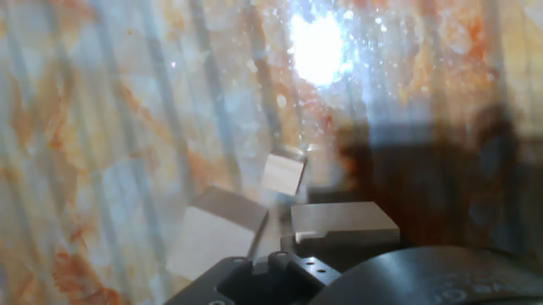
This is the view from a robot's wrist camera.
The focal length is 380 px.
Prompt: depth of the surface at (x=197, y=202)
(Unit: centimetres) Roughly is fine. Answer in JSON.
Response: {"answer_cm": 30}

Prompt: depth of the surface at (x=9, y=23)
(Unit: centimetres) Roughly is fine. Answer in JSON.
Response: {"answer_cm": 36}

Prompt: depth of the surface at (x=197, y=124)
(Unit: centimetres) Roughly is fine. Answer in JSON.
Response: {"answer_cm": 35}

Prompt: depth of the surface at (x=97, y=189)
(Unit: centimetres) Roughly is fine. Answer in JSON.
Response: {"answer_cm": 37}

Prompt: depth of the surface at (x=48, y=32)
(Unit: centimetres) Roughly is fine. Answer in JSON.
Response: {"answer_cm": 35}

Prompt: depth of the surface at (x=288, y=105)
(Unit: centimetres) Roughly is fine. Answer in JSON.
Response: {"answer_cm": 33}

